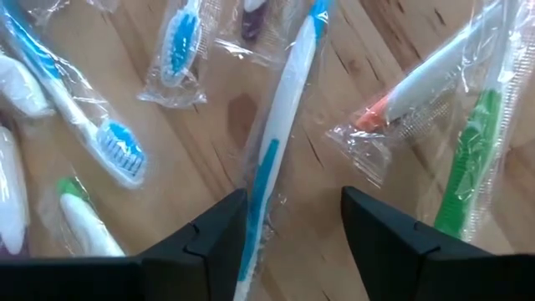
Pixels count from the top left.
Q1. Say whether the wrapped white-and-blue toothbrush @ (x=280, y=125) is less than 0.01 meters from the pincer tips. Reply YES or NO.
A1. NO

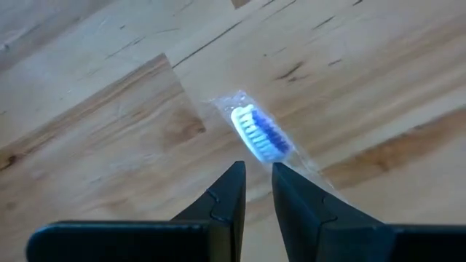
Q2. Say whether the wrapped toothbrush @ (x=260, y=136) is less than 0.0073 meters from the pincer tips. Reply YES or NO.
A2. NO

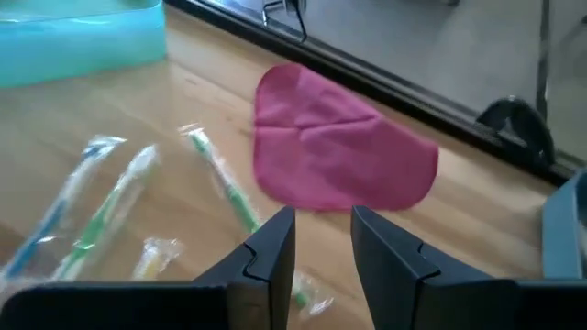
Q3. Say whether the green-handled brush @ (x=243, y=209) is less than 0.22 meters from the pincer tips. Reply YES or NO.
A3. YES

